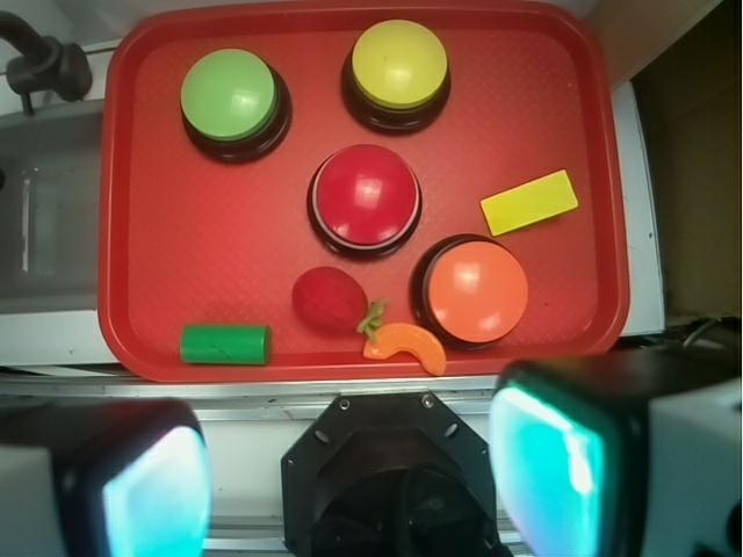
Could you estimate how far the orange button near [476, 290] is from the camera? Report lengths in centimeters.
approximately 26.4 cm
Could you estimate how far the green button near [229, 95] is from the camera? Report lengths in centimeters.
approximately 26.9 cm
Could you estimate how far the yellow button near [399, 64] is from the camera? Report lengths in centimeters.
approximately 26.8 cm
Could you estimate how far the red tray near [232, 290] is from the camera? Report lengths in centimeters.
approximately 29.1 cm
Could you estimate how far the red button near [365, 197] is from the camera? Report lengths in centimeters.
approximately 26.2 cm
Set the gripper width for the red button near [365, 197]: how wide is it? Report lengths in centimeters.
approximately 7.8 cm
